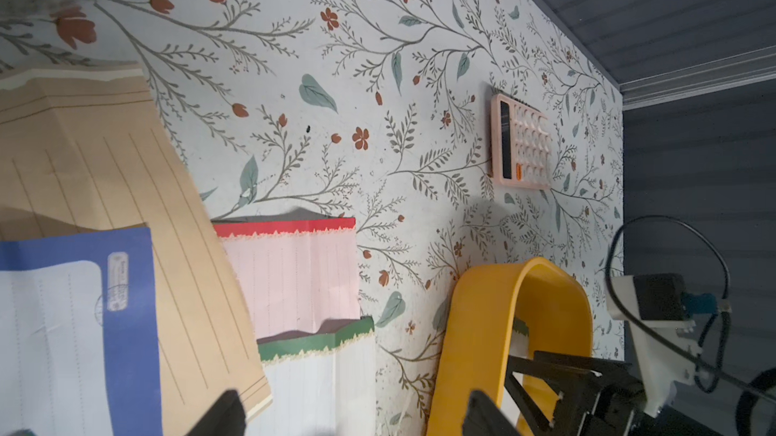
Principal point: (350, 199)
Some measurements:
Input: Identify the pink calculator and give its position relative to the camera as x, y, z in millimetres, using the axes x forward, y left, z up.
Output: [392, -186, 60]
